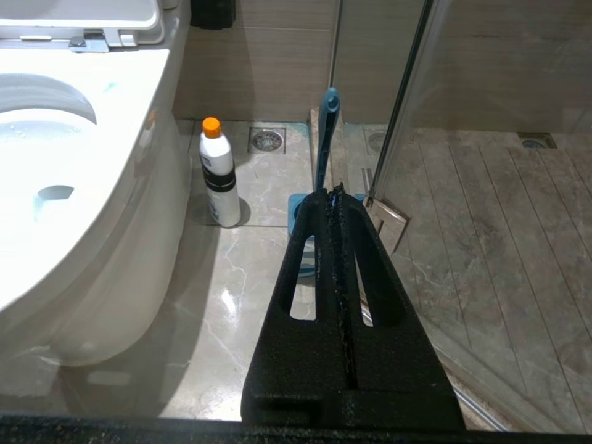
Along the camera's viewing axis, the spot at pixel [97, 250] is 43 cm out.
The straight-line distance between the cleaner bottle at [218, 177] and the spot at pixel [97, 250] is 37 cm.
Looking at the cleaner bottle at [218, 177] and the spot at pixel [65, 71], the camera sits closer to the spot at pixel [65, 71].
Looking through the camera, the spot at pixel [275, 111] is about 109 cm away.
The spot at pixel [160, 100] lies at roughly 55 cm from the camera.
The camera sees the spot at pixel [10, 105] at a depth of 58 cm.
